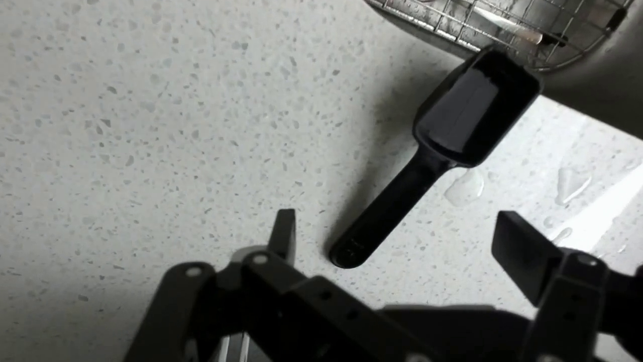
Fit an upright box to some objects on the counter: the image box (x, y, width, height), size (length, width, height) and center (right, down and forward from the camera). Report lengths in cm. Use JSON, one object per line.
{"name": "black plastic scoop", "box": [329, 48, 213, 220], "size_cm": [14.2, 4.1, 2.7], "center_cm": [4.6, -0.5, 19.8]}

